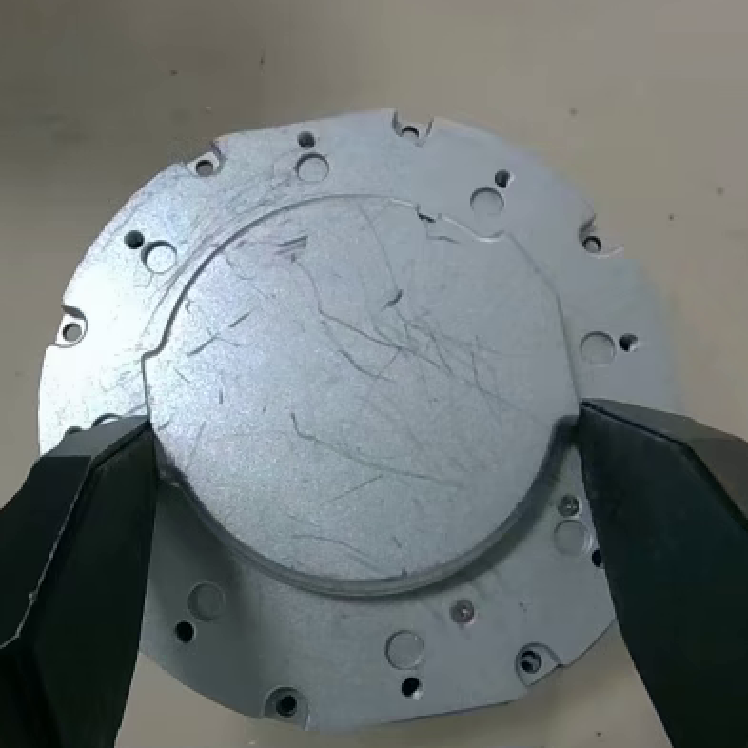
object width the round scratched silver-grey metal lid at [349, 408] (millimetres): 73
